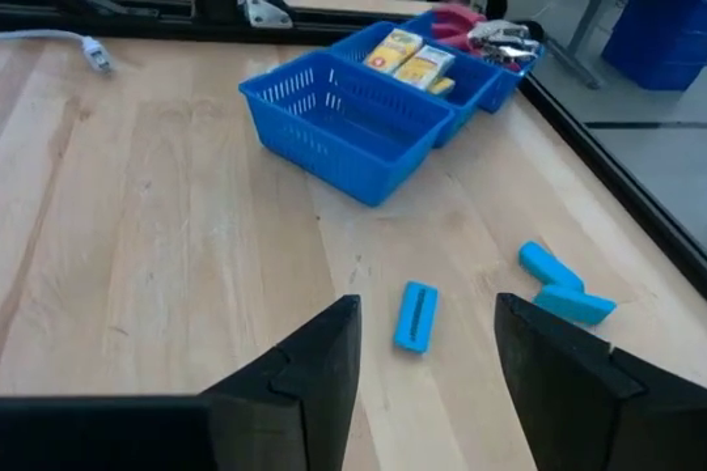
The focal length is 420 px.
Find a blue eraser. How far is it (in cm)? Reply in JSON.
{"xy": [413, 335], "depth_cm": 27.0}
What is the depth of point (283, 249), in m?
0.309
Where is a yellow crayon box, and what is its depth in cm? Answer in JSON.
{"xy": [401, 45], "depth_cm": 45.2}
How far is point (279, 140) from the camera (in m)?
0.360
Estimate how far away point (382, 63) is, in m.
0.433
